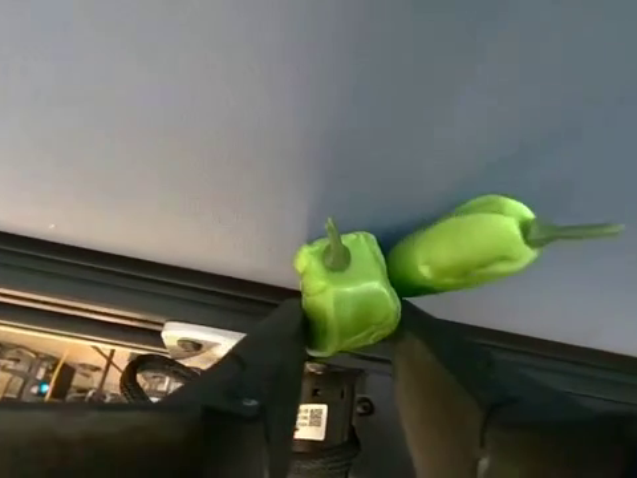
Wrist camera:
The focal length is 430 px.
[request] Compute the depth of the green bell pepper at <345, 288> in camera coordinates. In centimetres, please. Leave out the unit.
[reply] 9.1
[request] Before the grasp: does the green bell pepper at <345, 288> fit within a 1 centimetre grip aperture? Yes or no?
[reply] no
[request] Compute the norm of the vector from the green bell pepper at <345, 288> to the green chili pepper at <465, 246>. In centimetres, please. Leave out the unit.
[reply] 2.7
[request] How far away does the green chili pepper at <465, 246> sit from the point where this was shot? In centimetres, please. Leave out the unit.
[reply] 9.1
